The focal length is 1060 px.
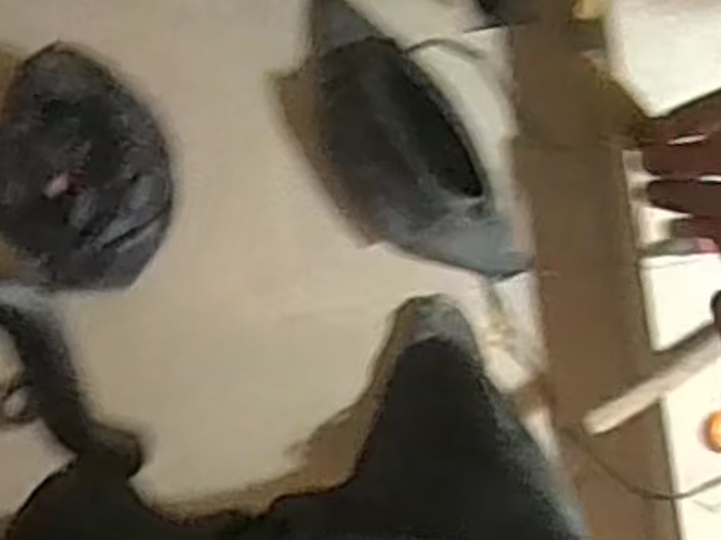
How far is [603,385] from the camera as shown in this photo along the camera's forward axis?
1.337 metres

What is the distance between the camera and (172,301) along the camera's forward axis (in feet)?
4.378

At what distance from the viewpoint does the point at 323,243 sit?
1343 millimetres

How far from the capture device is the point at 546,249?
135.1 cm

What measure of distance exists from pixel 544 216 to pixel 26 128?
63.4cm

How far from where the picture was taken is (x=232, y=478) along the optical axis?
1335 millimetres

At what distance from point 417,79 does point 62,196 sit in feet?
1.429

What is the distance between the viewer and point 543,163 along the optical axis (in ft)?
4.471

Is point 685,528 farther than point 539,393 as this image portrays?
No

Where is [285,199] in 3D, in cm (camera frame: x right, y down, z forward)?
(-8.9, -8.6, 134.6)

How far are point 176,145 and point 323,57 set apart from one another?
207 millimetres

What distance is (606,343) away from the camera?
4.372 ft

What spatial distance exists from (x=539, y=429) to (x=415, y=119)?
43.0 centimetres

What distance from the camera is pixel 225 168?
1340 mm

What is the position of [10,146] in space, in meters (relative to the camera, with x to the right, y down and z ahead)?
(-0.400, -0.140, 1.308)

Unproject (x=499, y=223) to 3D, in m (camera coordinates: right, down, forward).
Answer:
(0.173, -0.058, 1.311)

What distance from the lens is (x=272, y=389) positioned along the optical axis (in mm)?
1347

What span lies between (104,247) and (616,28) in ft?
2.165

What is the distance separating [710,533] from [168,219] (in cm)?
76.8
